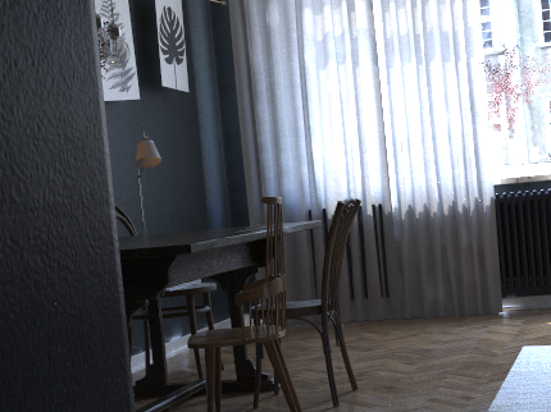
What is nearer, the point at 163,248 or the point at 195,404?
the point at 163,248

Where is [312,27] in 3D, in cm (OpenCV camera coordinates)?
(24, -114, 729)

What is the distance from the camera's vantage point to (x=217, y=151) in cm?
755

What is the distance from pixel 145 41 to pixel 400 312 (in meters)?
2.29

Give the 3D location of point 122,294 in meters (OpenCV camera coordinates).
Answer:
(-0.24, 0.14, 1.80)

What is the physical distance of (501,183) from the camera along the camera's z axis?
706cm

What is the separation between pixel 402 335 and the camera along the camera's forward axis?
636 centimetres

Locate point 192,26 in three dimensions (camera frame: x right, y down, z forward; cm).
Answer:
(-52, -114, 732)

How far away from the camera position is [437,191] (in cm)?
706

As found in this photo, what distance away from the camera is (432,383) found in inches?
187

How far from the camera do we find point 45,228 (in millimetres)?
1590

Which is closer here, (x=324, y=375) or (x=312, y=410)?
(x=312, y=410)

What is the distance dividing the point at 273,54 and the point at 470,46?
128cm

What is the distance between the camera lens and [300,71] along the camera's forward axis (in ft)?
23.9

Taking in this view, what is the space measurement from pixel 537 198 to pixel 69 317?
5612 millimetres

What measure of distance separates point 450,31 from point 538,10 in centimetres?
66

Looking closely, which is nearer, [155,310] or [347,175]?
[155,310]

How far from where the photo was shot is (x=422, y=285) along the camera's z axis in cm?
706

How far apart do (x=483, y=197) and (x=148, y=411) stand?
10.4ft

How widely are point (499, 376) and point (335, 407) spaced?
786 mm

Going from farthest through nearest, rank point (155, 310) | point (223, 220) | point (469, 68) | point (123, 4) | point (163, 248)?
point (223, 220), point (469, 68), point (123, 4), point (155, 310), point (163, 248)

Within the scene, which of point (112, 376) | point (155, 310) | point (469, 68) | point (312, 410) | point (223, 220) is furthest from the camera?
point (223, 220)

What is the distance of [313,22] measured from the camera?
7270mm
